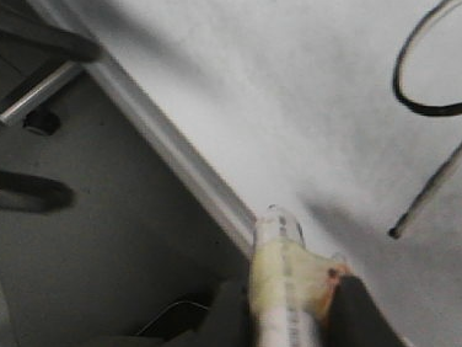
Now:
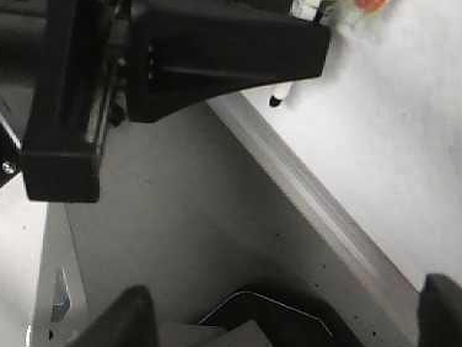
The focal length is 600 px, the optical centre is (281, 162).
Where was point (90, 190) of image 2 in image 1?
moved
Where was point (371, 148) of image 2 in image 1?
[279, 159]
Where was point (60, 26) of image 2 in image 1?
moved
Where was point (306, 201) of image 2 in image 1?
[221, 211]
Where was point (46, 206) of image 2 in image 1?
out of view
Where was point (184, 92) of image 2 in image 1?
moved
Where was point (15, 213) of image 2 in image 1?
out of view
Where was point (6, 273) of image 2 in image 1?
out of view
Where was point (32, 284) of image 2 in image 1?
out of view
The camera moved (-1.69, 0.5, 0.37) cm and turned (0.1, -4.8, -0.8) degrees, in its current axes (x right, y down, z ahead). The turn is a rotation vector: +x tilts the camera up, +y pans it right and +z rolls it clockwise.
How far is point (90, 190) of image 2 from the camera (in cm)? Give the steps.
In image 1: it moved, so can't triangulate
Depth ≈ 17.2 cm
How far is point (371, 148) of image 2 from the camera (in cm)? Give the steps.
In image 1: (279, 159)
Lens distortion: small
Corrected for the turn = (279, 159) rotated by (-0.1, 4.8, 0.8) degrees = (329, 160)
Shift in x = 329 − 371 = -42 px
Pixels from centre = 329 − 281 = 48 px
Depth = (focal length × move right − pixels from centre × move ahead) ÷ shift = (600 × (-1.69) − 48 × 0.37) ÷ (-42) = (-1014 − 17.76) ÷ (-42) = -1031.76 ÷ (-42) = 24.6 cm
